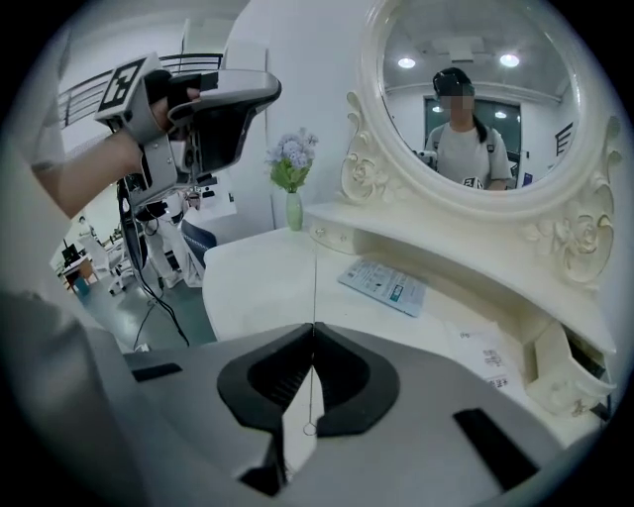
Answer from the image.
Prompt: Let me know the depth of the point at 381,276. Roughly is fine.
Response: 28 cm.

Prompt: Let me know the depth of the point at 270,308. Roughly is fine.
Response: 22 cm.

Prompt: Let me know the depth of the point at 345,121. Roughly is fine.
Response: 36 cm.

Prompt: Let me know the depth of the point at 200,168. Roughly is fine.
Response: 13 cm.

